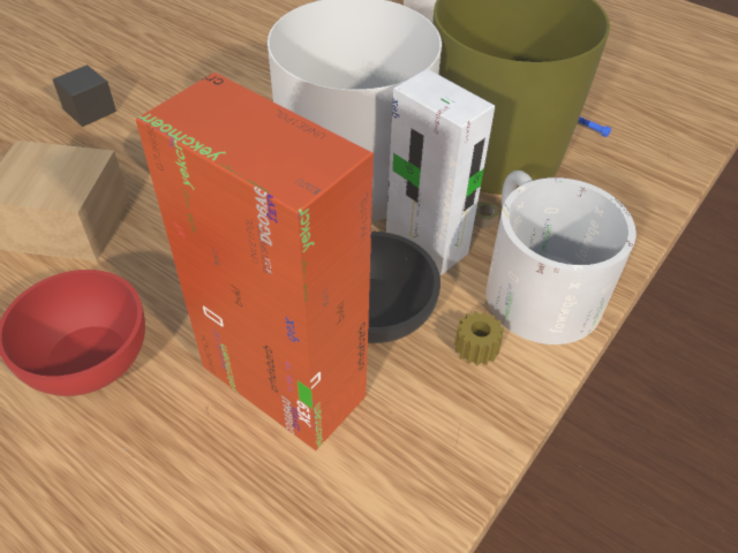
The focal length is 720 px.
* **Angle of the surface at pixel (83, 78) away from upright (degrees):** 90
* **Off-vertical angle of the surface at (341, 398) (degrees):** 0
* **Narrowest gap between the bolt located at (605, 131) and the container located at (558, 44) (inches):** 1
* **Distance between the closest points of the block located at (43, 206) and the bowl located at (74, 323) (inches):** 2
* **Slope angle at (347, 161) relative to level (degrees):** 1
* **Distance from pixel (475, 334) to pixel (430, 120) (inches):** 6
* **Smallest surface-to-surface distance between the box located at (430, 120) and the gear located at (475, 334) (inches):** 2
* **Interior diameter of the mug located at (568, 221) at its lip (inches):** 3
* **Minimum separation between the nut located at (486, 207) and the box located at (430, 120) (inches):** 1
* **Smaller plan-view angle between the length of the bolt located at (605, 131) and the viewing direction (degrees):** 52
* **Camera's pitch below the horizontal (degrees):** 49
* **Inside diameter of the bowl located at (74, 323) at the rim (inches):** 3
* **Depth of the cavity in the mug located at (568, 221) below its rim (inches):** 3
